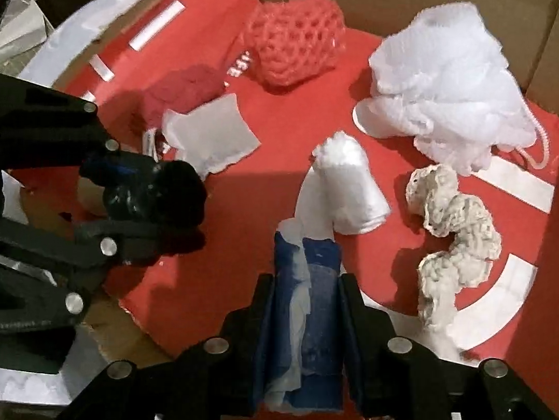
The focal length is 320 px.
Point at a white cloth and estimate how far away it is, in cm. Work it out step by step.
Pixel: (212, 137)
Edges: (176, 149), (241, 116)
Size in the image = √((241 − 176)² + (149 − 116)²) = 73 px
Real size ≈ 4.4 cm
Depth = focal length × real size ÷ size in the image = 320 × 4.4 ÷ 73 = 19.3 cm
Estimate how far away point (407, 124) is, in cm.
14.2
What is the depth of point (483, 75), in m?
0.118
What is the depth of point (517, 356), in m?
0.115
